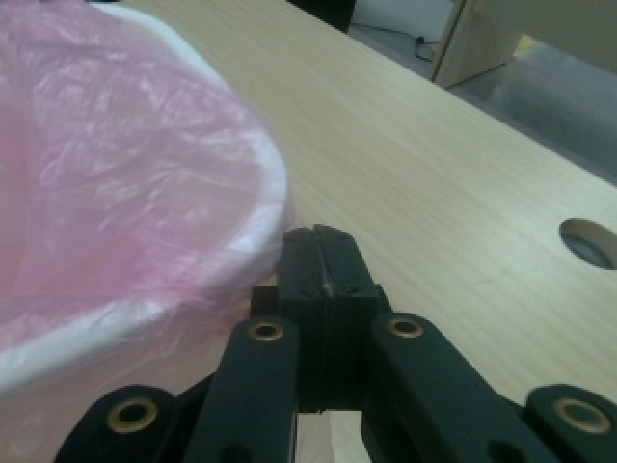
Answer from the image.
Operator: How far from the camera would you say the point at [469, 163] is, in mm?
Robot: Its depth is about 377 mm.
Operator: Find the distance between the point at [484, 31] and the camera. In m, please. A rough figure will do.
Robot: 1.67 m, roughly.
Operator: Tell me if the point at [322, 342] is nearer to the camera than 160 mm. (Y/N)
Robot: Y
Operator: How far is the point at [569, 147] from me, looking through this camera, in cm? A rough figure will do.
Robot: 163 cm, roughly.
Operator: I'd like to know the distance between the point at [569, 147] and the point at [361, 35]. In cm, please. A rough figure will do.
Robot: The distance is about 99 cm.
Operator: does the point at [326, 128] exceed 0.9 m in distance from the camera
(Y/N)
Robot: N
